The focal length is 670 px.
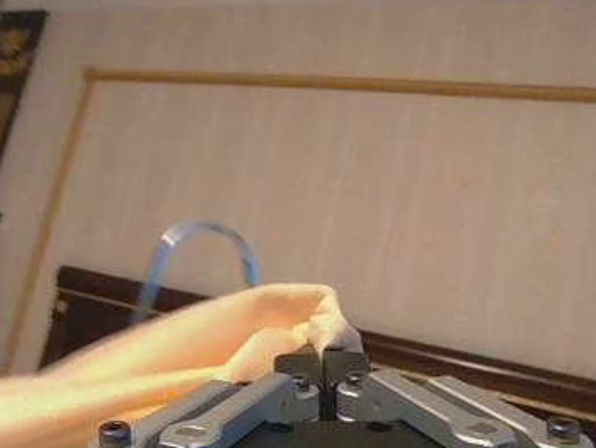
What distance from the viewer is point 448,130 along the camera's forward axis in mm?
2071

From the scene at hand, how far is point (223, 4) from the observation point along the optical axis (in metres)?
2.559

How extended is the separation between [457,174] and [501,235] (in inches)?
9.02

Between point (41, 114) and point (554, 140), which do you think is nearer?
point (554, 140)

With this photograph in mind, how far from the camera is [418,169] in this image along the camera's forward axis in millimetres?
2079

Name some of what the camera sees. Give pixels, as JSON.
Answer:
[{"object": "pinched cloth", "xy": [295, 309]}]

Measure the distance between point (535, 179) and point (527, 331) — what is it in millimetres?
430

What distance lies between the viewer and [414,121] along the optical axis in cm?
212.2

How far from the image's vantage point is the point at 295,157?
2263 millimetres

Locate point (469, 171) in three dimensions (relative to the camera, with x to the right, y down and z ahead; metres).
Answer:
(0.509, -0.159, 2.013)

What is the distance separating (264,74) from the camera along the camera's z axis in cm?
239.4

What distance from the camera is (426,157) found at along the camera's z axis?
2.078m

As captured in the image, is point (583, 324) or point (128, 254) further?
point (128, 254)

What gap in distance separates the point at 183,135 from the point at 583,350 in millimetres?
1516

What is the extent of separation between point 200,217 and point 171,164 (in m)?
0.253

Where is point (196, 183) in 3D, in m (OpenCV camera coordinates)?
(-0.364, -0.148, 2.400)

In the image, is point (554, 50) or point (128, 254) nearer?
point (554, 50)

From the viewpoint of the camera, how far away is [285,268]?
2.183m
